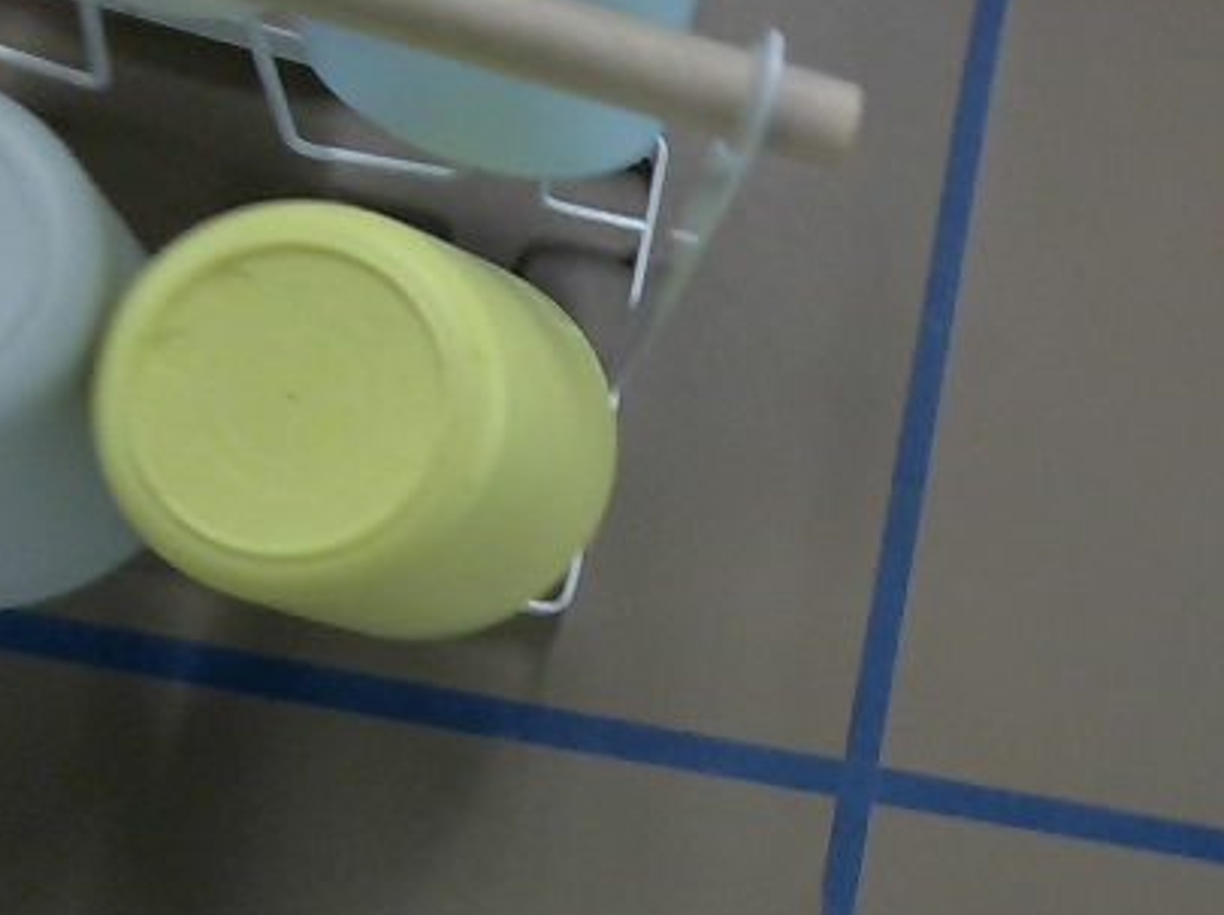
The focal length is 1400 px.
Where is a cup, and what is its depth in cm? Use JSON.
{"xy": [355, 427], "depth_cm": 19.3}
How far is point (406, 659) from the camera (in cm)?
34.6
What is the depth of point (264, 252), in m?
0.193
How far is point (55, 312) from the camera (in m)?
0.185
